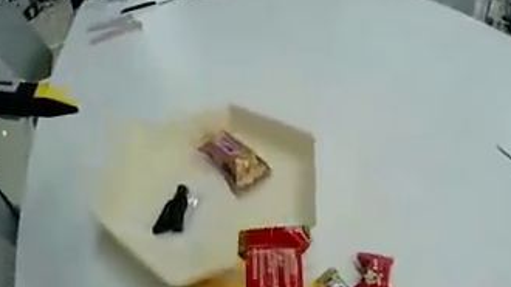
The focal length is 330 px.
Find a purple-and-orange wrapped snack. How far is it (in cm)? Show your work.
Location: (233, 160)
Opposite edges: (220, 172), (247, 145)
Size in the image = sqrt((247 - 220)^2 + (172 - 145)^2) = 38 px
Physical size ≈ 3.8 cm
Distance = focal length * physical size / size in the image = 330 * 3.8 / 38 = 33.0 cm
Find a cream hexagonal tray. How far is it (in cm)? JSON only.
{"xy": [135, 214], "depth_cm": 28.6}
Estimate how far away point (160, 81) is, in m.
0.49
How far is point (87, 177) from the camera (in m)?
0.33
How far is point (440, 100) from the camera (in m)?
0.44
